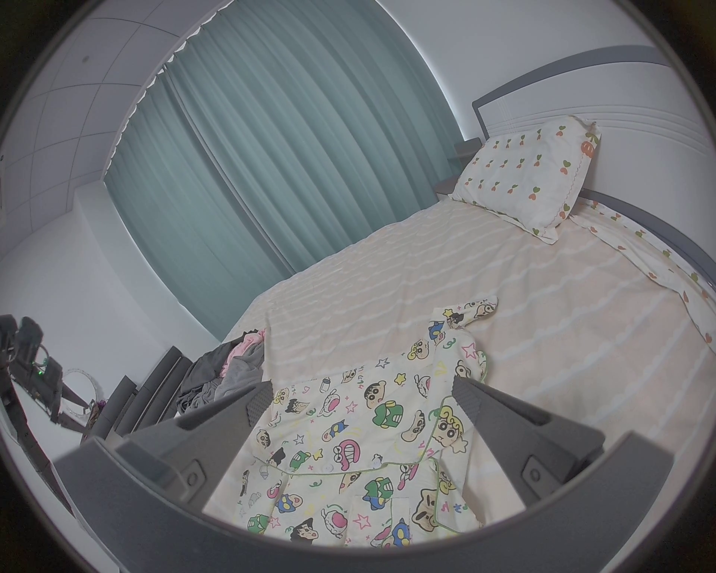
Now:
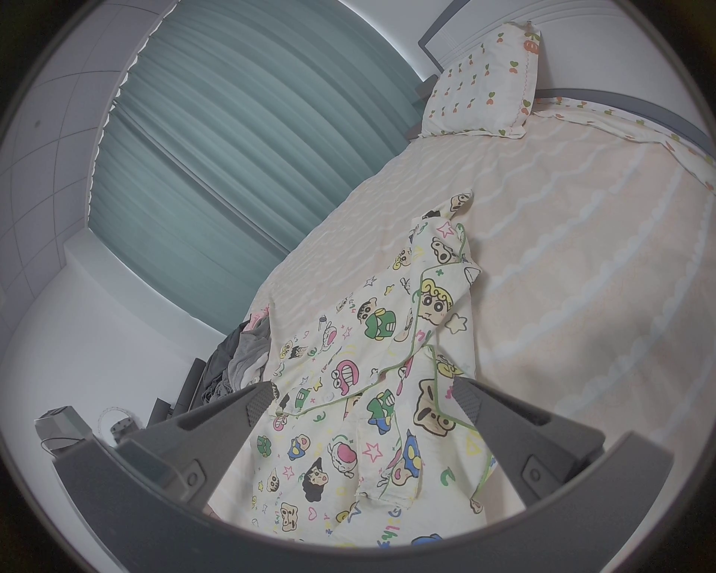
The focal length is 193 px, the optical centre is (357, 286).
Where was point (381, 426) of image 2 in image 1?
[374, 503]
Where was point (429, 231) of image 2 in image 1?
[456, 351]
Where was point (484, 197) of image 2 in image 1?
[507, 310]
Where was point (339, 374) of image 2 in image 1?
[341, 450]
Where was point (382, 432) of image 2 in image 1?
[373, 508]
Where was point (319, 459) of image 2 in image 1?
[310, 519]
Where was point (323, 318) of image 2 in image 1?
[327, 380]
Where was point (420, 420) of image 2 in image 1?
[417, 520]
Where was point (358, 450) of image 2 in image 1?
[350, 518]
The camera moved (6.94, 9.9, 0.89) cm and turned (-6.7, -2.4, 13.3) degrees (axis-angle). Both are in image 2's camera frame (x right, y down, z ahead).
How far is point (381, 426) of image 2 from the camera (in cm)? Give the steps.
Match in image 1: (374, 503)
Lens distortion: too large to triangulate
Depth ≈ 19.9 cm
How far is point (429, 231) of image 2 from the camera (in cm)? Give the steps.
Match in image 1: (456, 351)
Lens distortion: too large to triangulate
Depth ≈ 24.0 cm
